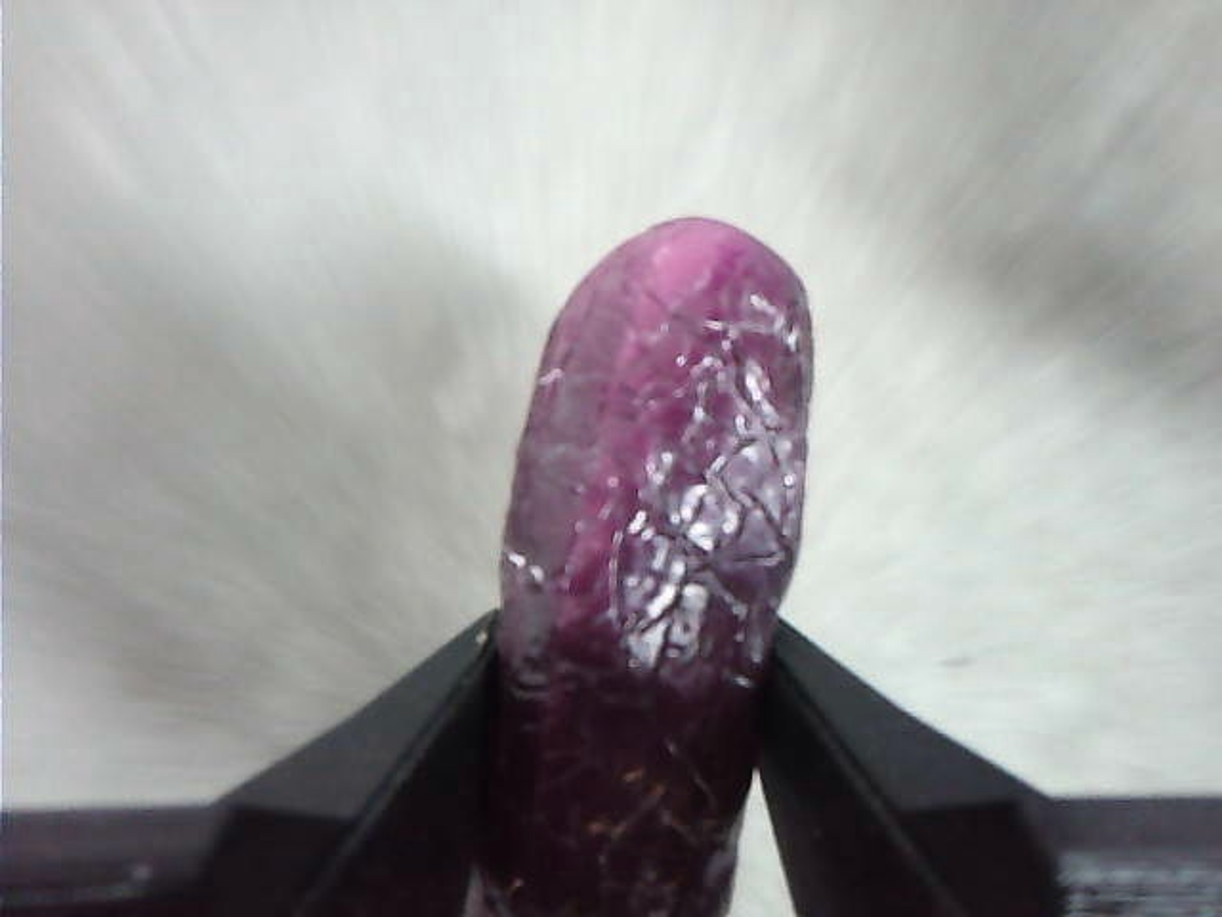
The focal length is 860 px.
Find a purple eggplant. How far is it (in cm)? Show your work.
Location: (655, 524)
Opposite edges: (502, 559), (786, 582)
Size in the image = sqrt((786 - 502)**2 + (582 - 559)**2) = 285 px
Actual size ~ 3.4 cm
Depth = focal length * actual size / size in the image = 860 * 3.4 / 285 = 10.3 cm
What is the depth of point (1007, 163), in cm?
30.9
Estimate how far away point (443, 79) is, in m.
0.307
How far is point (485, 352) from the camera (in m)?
0.288
